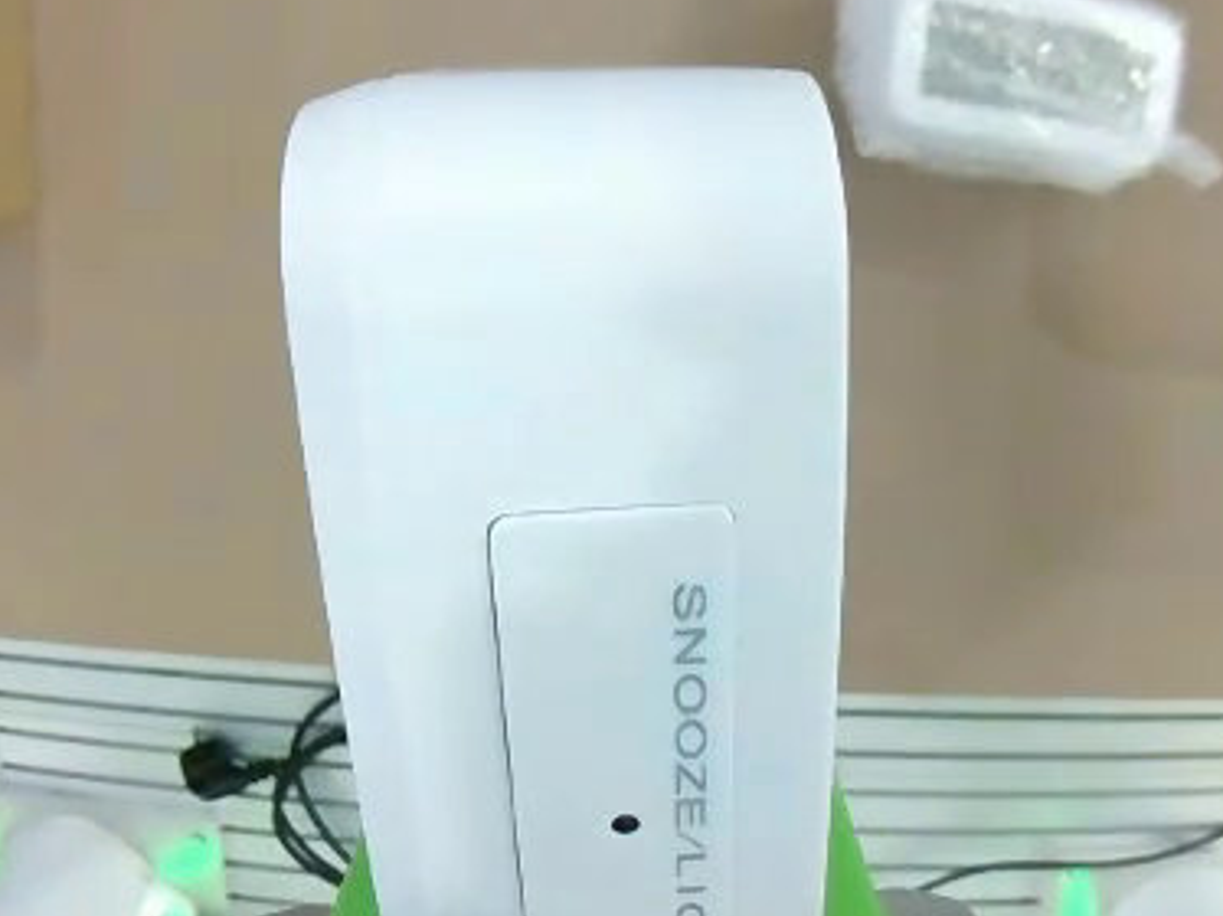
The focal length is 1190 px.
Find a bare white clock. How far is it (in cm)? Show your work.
Location: (564, 502)
Edges: (327, 631), (837, 618)
Apparent size = √((837 - 327)² + (631 - 618)²) = 510 px
Real size ≈ 4.3 cm
Depth = focal length · real size / apparent size = 1190 · 4.3 / 510 = 10.0 cm
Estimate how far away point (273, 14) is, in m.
0.518
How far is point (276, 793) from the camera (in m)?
0.757
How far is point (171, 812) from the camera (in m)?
0.799
